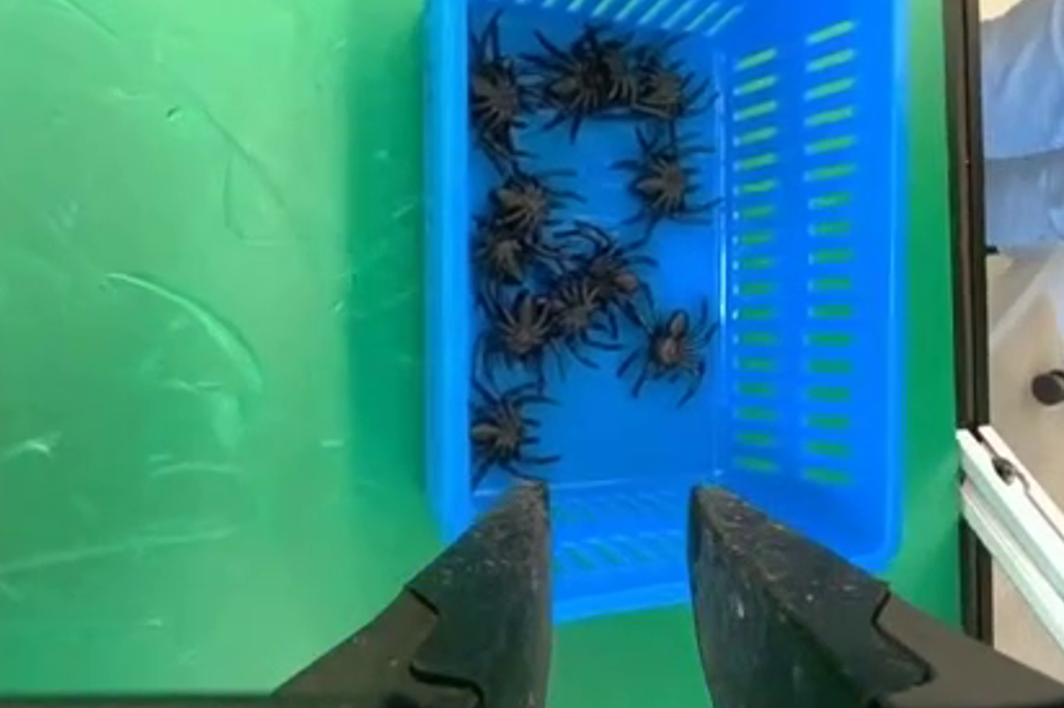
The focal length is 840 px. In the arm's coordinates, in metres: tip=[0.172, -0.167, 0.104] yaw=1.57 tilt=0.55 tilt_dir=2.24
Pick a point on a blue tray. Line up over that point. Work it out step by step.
Blue tray: pixel (825, 210)
Going straight down, the gripper lands at: (442, 461)
Offset right in the picture ≈ 0.099 m
Offset up in the picture ≈ 0.059 m
Picture right, in the arm's axes = (cos(yaw), sin(yaw)) = (cos(1.57), sin(1.57)) = (0.001, 1.000)
Picture up, in the arm's axes = (-sin(yaw), cos(yaw)) = (-1.000, 0.001)
Move = offset right × picture right + offset up × picture up = 0.099 × (0.001, 1.000) + 0.059 × (-1.000, 0.001) = (-0.059, 0.099) m
New position = tip + move = (0.172, -0.167) + (-0.059, 0.099) = (0.113, -0.068) m
Distance to move = √((-0.059)² + 0.099²) = 0.115 m
Already lined up (within 0.02 m)? 0.115 ≥ 0.02, so no
